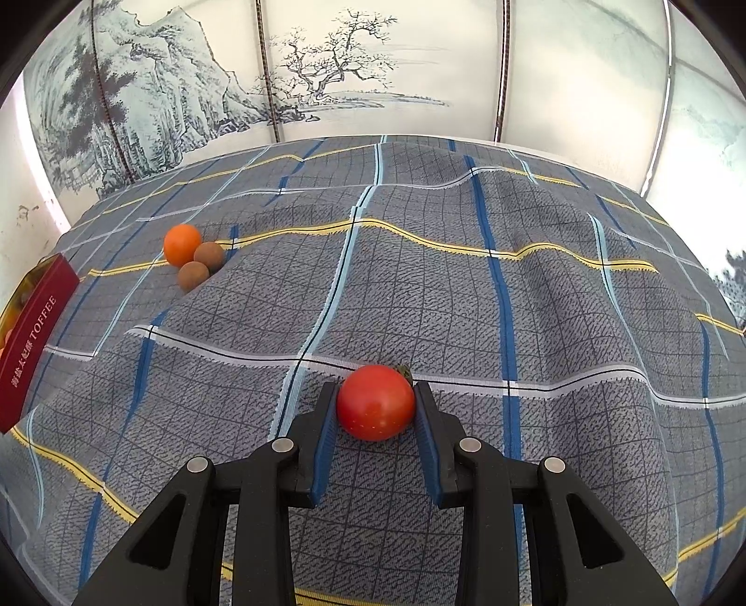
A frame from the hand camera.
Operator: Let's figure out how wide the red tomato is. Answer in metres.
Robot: About 0.031 meters, judging by the image.
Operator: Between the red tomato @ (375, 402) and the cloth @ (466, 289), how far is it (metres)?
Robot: Estimated: 0.102 meters.
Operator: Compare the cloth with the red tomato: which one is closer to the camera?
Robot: The red tomato, by the look of it.
